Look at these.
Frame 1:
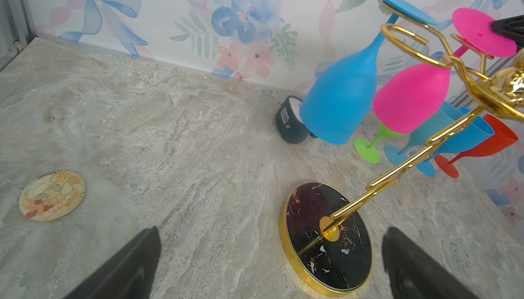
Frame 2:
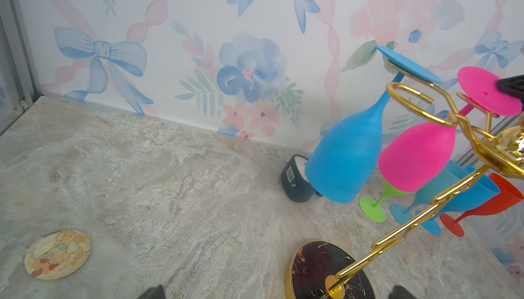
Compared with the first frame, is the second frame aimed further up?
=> Yes.
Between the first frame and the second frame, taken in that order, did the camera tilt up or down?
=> Up.
